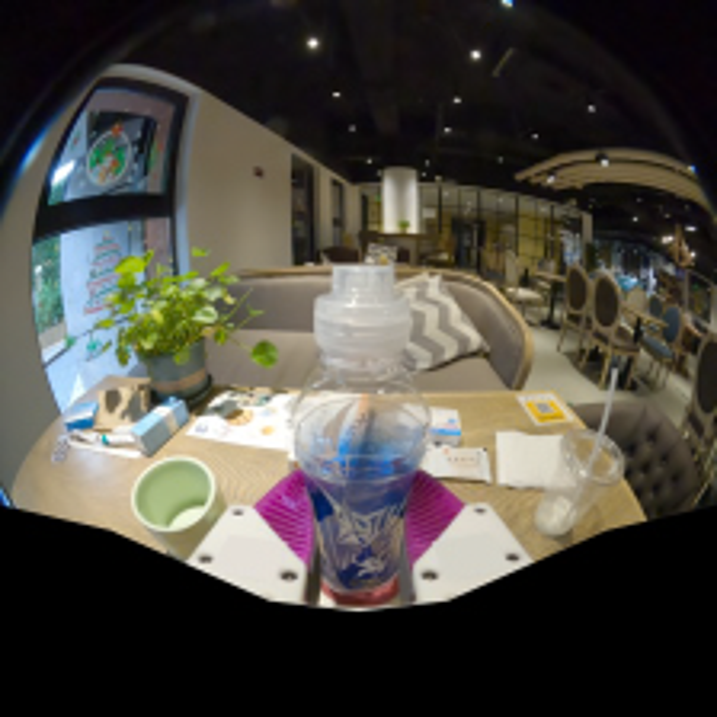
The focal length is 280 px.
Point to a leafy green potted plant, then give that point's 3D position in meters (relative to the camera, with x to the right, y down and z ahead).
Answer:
(168, 315), at (-0.310, -0.067, 0.370)

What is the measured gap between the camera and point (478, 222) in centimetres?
527.5

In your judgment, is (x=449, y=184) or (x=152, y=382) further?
(x=449, y=184)

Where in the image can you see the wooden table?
(65,481)

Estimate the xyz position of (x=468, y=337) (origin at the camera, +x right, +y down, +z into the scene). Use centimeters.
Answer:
(46.2, -8.2, 112.8)

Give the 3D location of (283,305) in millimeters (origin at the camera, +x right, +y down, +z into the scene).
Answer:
(-415, -276, 1453)

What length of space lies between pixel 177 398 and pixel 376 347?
49.9cm

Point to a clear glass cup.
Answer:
(593, 468)

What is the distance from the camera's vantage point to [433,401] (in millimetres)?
489

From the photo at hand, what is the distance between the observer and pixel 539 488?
0.282 meters

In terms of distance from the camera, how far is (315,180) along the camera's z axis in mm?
3926

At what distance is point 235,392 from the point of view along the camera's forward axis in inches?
20.36

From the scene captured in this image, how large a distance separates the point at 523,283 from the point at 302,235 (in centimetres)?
429.7

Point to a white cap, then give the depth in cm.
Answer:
(363, 312), 8.9 cm

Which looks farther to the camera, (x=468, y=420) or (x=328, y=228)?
(x=328, y=228)

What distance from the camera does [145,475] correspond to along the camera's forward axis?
0.668ft

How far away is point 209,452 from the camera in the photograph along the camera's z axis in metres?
0.355

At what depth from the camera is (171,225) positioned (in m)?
1.398

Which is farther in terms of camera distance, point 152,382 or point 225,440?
point 152,382

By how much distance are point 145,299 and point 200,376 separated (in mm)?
183

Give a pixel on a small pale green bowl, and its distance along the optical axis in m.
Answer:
(174, 494), 0.235 m

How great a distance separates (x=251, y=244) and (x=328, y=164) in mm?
2795
